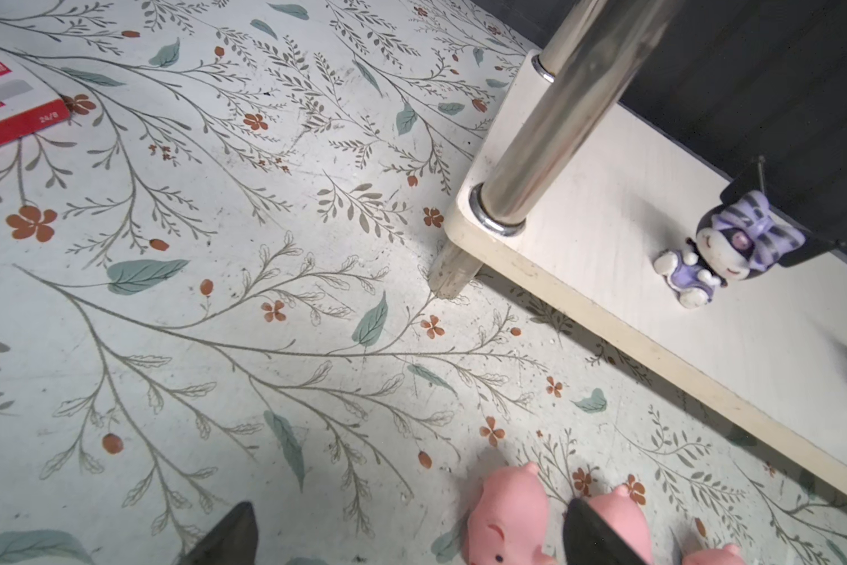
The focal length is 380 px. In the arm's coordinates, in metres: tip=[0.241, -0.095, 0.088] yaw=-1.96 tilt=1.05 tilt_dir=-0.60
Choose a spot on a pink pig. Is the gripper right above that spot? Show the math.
Pink pig: pixel (508, 518)
Spot straight below the gripper: (340, 537)
Error right in the image ≈ 0.065 m
Error up in the image ≈ 0.006 m
Image right, in the arm's axes = (cos(yaw), sin(yaw)) = (cos(-1.96), sin(-1.96)) = (-0.379, -0.925)
Image up, in the arm's axes = (-sin(yaw), cos(yaw)) = (0.925, -0.379)
Move = error right × image right + error up × image up = 0.065 × (-0.379, -0.925) + 0.006 × (0.925, -0.379) = (-0.019, -0.062) m
New position = tip + move = (0.241, -0.095) + (-0.019, -0.062) = (0.222, -0.157) m
Distance to move = √((-0.019)² + (-0.062)²) = 0.065 m
Lined up (within 0.02 m)? 0.065 ≥ 0.02, so no
